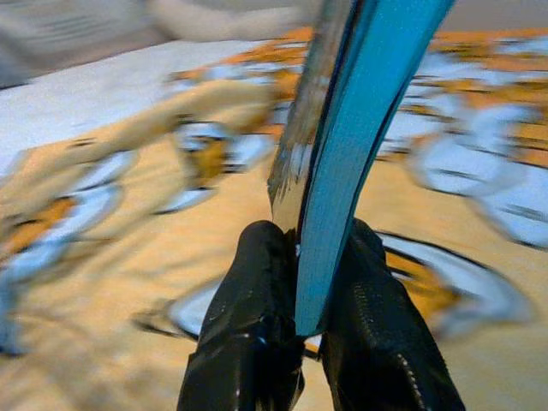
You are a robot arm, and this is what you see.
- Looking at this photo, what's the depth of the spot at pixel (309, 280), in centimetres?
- Estimated at 7 centimetres.
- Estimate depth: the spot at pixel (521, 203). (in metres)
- Roughly 0.33 metres from the viewpoint.
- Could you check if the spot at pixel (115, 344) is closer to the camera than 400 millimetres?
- Yes
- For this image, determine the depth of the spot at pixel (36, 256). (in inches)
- 14 inches.
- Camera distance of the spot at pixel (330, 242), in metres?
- 0.06 metres, roughly.
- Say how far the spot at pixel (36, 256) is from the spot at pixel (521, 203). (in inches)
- About 19 inches, straight-line.
